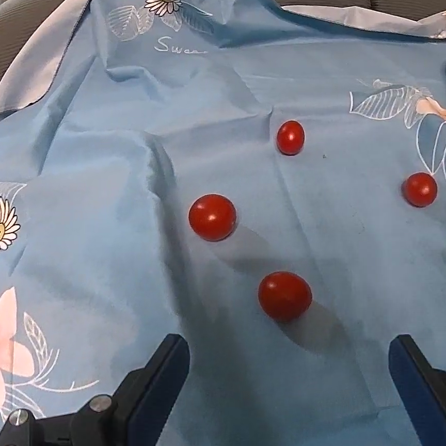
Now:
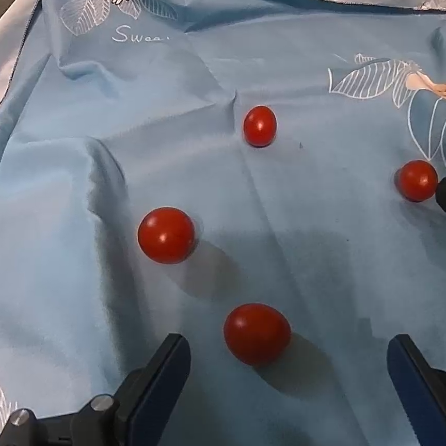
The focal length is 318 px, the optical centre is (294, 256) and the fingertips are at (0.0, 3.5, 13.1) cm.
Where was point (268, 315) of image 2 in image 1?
[294, 281]
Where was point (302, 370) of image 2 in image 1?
[319, 330]
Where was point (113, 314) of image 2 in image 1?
[169, 271]
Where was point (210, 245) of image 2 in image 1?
[247, 229]
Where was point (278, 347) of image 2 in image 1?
[300, 308]
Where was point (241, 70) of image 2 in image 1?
[275, 87]
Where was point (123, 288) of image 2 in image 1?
[174, 255]
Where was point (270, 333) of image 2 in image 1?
[295, 296]
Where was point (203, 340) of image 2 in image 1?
[238, 303]
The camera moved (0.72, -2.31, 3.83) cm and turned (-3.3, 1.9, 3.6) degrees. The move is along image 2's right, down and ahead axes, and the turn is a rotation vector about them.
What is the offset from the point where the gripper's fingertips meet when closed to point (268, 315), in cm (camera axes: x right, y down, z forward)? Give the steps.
Same point in image 1: (294, 281)
Lens distortion: small
With the camera's turn undone = (294, 281) rotated by (3.3, -1.9, -3.6) degrees = (284, 263)
Disparity in y = 263 − 315 = -52 px
Pixels from centre = 263 − 256 = 7 px
Depth = (focal length × move down − pixels from centre × move ahead) / disparity = (318 × (-2.31) − 7 × 3.83) / (-52) = (-734.58 − 26.81) / (-52) = -761.39 / (-52) = 14.6 cm
Right of the camera = (x − centre x) × depth / focal length = (268 − 294) × 14.6 / 318 = -1.2 cm
Down from the camera = (y − centre y) × depth / focal length = (315 − 256) × 14.6 / 318 = 2.7 cm
Offset = (right, down, depth) − fingertips = (-1.2, 2.7, 14.6) − (0.0, 3.5, 13.1) = (-1.2, -0.8, 1.5) cm
Would the fingertips close on that exact spot? no
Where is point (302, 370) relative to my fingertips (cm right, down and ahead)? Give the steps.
Same point in image 1: (319, 330)
Lens distortion: small
With the camera's turn undone = (319, 330) rotated by (3.3, -1.9, -3.6) degrees = (312, 309)
Disparity in y = 309 − 370 = -61 px
Pixels from centre = 309 − 256 = 53 px
Depth = (focal length × move down − pixels from centre × move ahead) / disparity = (318 × (-2.31) − 53 × 3.83) / (-61) = (-734.58 − 202.99) / (-61) = -937.57 / (-61) = 15.4 cm
Right of the camera ≈ 0.4 cm
Down from the camera ≈ 5.8 cm
Offset = (right, down, depth) − fingertips = (0.4, 5.8, 15.4) − (0.0, 3.5, 13.1) = (0.4, 2.3, 2.3) cm
Would the fingertips close on that exact spot? no
